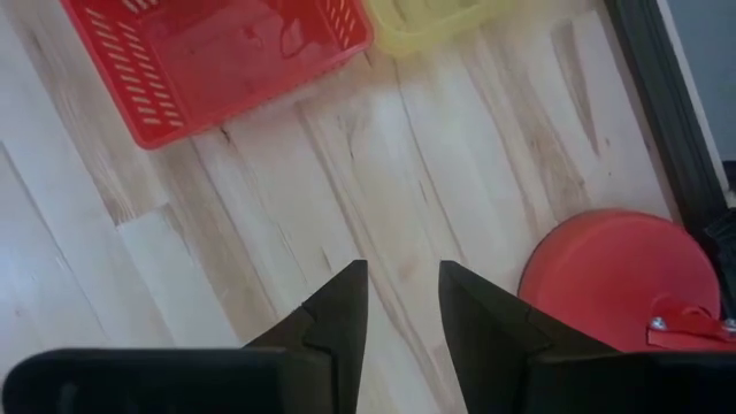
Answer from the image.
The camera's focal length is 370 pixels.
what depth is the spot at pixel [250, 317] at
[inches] ~11.0 inches
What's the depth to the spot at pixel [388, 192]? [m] ~0.281 metres
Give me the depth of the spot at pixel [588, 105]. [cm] ~28.6 centimetres
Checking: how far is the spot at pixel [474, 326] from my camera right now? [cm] ~8.0 centimetres
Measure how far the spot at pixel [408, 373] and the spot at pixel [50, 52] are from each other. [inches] ~13.8 inches
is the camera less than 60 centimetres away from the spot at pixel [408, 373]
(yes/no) Yes
